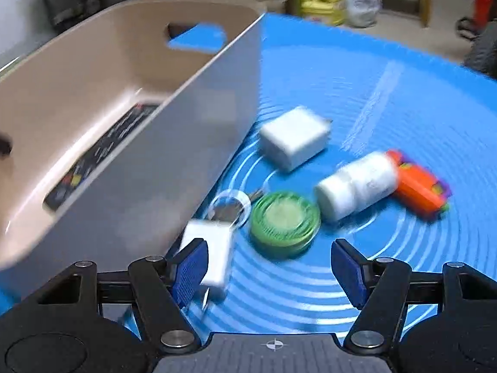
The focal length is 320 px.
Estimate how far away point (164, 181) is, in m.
0.185
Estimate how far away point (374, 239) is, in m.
0.240
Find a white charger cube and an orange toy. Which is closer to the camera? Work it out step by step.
White charger cube: pixel (298, 134), depth ≈ 28.2 cm
Orange toy: pixel (421, 190), depth ≈ 24.1 cm
Compare the depths: 24.1 < 28.2
Closer: orange toy
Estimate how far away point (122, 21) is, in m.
0.315
